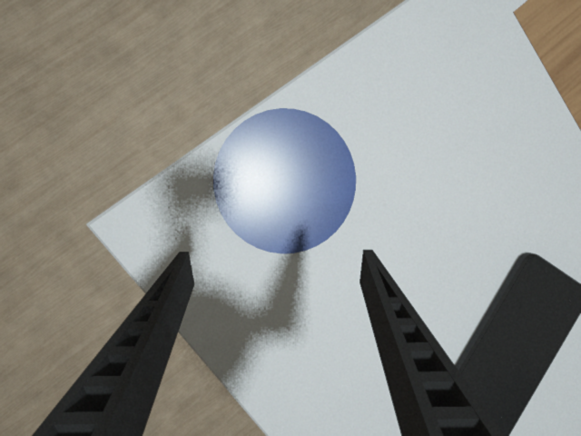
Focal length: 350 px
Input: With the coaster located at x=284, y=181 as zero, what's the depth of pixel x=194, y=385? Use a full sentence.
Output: Behind the coaster located at x=284, y=181, at a greater camera distance, sits pixel x=194, y=385, by 84 cm.
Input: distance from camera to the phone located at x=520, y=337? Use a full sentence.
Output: By my estimate, the phone located at x=520, y=337 is 27 cm from the camera.
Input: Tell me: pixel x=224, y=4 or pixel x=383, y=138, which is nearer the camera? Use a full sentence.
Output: Of pixel x=224, y=4 and pixel x=383, y=138, nearest the camera position is pixel x=383, y=138.
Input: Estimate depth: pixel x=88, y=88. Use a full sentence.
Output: Seen from the camera, pixel x=88, y=88 lies at a depth of 94 cm.
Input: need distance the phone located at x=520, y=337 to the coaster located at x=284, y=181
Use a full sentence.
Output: From the phone located at x=520, y=337 to the coaster located at x=284, y=181 it is 22 cm.
